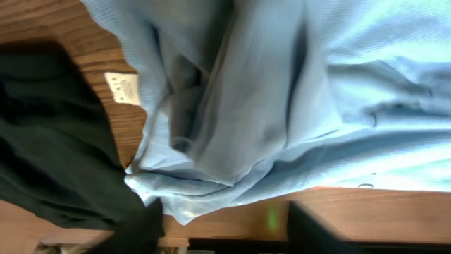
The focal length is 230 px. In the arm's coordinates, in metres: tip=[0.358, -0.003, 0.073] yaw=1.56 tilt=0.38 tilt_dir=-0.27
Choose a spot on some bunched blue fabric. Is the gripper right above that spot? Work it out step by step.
Bunched blue fabric: at (282, 85)
Spot straight below the gripper: (237, 90)
Error right in the picture ≈ 0.022 m
Error up in the picture ≈ 0.027 m
Picture right, in the arm's axes = (cos(yaw), sin(yaw)) = (cos(1.56), sin(1.56)) = (0.011, 1.000)
Picture up, in the arm's axes = (-sin(yaw), cos(yaw)) = (-1.000, 0.011)
Move = error right × picture right + error up × picture up = 0.022 × (0.011, 1.000) + 0.027 × (-1.000, 0.011) = (-0.027, 0.022) m
New position = tip + move = (0.358, -0.003) + (-0.027, 0.022) = (0.331, 0.019) m
Distance to move = √((-0.027)² + 0.022²) = 0.035 m
Lined up (within 0.02 m)? 0.035 ≥ 0.02, so no
